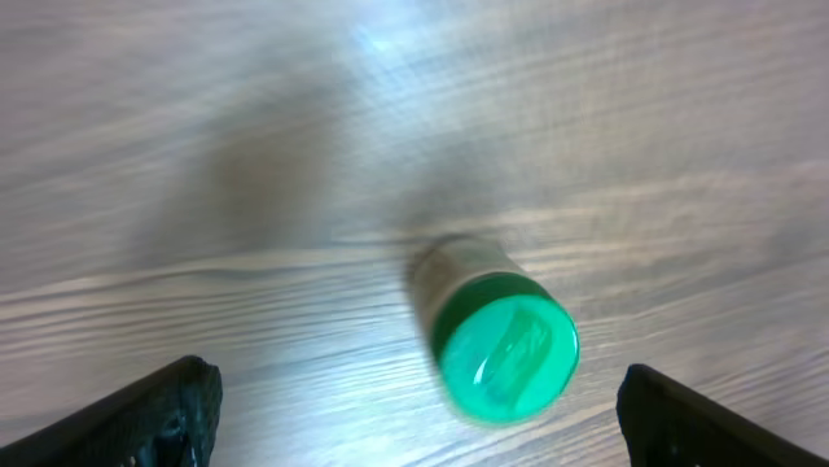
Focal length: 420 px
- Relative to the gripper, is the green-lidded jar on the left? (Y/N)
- N
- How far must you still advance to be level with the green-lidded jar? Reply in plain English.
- Roughly 7.5 cm.
